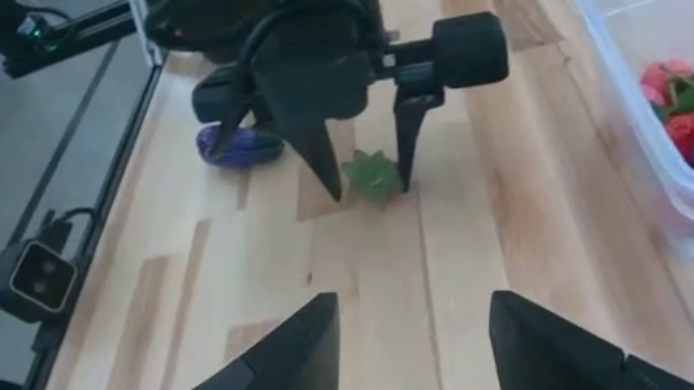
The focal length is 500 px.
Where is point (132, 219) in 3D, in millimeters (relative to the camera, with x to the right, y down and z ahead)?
(-181, 22, 434)

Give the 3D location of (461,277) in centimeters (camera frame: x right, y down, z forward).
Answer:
(6.6, 4.7, 28.5)

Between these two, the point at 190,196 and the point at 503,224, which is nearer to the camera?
the point at 503,224

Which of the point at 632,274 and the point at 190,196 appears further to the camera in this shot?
the point at 190,196

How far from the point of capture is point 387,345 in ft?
0.90

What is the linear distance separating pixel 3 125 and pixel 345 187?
3.07 meters

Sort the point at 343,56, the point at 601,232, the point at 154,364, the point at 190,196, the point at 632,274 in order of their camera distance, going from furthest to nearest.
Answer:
1. the point at 190,196
2. the point at 154,364
3. the point at 601,232
4. the point at 632,274
5. the point at 343,56

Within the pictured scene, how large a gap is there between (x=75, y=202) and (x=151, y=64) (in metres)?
0.21

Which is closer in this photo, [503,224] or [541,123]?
[503,224]

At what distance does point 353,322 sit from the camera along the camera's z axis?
29.3 cm

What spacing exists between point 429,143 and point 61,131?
8.497ft

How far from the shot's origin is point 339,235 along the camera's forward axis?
0.34m

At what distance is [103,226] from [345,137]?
0.22 meters

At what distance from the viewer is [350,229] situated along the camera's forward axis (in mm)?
340

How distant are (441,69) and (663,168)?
0.12m

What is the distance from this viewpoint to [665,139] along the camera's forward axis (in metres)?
0.20

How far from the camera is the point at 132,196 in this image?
1.495ft

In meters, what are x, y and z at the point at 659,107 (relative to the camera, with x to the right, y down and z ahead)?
(0.177, -0.049, 0.279)

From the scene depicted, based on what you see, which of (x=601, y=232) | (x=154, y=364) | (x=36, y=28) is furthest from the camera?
(x=36, y=28)

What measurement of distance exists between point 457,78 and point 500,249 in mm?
100

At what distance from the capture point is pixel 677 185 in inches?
7.39

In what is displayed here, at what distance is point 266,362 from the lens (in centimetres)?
7.1

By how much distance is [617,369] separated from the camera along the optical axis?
0.07m
